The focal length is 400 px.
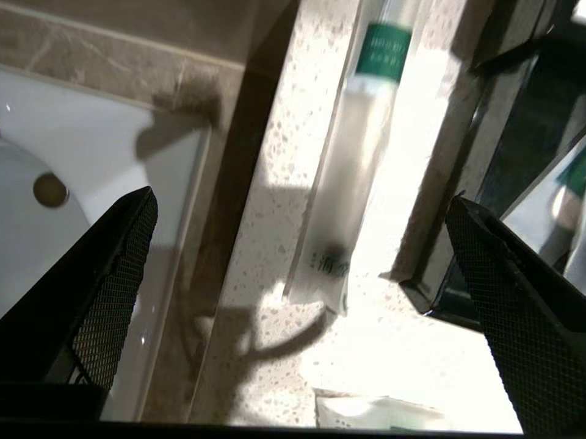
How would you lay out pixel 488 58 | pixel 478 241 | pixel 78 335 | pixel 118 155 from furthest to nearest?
pixel 118 155 > pixel 488 58 > pixel 478 241 > pixel 78 335

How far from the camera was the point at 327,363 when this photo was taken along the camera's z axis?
24.7 cm

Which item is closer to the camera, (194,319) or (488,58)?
(488,58)

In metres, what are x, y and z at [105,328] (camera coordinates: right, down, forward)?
(-0.042, 0.025, 0.086)

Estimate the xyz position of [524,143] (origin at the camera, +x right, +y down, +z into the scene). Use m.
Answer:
(0.128, -0.042, 0.226)

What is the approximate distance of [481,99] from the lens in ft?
0.709

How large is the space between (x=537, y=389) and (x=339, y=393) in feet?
0.596

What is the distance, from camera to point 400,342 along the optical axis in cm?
24.6

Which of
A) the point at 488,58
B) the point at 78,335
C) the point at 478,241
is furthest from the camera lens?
the point at 488,58

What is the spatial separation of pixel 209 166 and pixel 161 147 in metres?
0.060

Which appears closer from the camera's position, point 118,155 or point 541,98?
point 541,98

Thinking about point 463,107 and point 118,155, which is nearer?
point 463,107

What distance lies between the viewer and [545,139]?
22.5cm

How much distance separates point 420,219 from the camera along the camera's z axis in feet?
0.748

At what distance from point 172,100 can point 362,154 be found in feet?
1.081

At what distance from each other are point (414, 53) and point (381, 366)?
0.185 meters

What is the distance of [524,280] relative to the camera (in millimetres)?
92

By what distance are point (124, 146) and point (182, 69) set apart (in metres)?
0.115

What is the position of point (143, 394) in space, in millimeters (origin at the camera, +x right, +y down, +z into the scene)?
(-186, 218, 476)

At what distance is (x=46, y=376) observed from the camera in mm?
63

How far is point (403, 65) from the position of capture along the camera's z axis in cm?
21.9

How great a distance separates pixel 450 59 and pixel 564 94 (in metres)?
0.063

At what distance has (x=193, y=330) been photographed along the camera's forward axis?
0.485m
